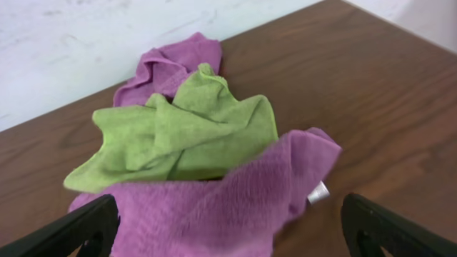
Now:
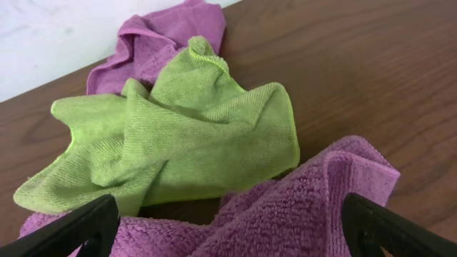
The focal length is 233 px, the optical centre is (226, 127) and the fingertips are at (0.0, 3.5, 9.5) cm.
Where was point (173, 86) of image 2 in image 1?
[189, 96]
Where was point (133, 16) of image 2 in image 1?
[152, 49]
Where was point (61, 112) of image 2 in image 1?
[100, 119]
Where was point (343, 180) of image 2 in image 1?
[301, 149]
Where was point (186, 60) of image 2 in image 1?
[197, 79]
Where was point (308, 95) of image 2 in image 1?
[285, 104]
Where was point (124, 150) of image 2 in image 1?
[156, 140]
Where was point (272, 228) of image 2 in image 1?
[253, 182]
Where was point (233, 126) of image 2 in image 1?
[231, 125]
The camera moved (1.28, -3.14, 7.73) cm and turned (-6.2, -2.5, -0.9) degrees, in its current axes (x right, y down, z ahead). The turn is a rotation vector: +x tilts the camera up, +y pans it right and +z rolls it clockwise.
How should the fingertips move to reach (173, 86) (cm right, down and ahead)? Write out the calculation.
Same point in image 1: (189, 96)
Lens distortion: small
Corrected for the turn = (189, 96) rotated by (6.2, 2.5, 0.9) degrees = (199, 70)
Shift in x = 199 - 173 = 26 px
Pixels from centre = 199 - 226 = -27 px
Depth = (focal length * move right - pixels from centre * move ahead) / shift = (233 * 1.28 - (-27) * 7.73) / 26 = (298.24 - (-208.71)) / 26 = 506.95 / 26 = 19.5 cm
Right of the camera = (x - centre x) * depth / focal length = (173 - 226) * 19.5 / 233 = -4.4 cm
Down from the camera = (y - centre y) * depth / focal length = (86 - 127) * 19.5 / 233 = -3.4 cm
Offset = (right, down, depth) - fingertips = (-4.4, -3.4, 19.5) - (0.0, 3.5, 9.5) = (-4.4, -6.9, 10.0) cm
Between the fingers? no
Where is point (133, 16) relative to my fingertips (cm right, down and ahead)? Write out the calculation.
Same point in image 1: (152, 49)
Lens distortion: small
Corrected for the turn = (152, 49) rotated by (6.2, 2.5, 0.9) degrees = (162, 20)
Shift in x = 162 - 133 = 29 px
Pixels from centre = 162 - 226 = -64 px
Depth = (focal length * move right - pixels from centre * move ahead) / shift = (233 * 1.28 - (-64) * 7.73) / 29 = (298.24 - (-494.72)) / 29 = 792.96 / 29 = 27.3 cm
Right of the camera ~ -11.1 cm
Down from the camera ~ -13.1 cm
Offset = (right, down, depth) - fingertips = (-11.1, -13.1, 27.3) - (0.0, 3.5, 9.5) = (-11.1, -16.6, 17.8) cm
Between the fingers? no
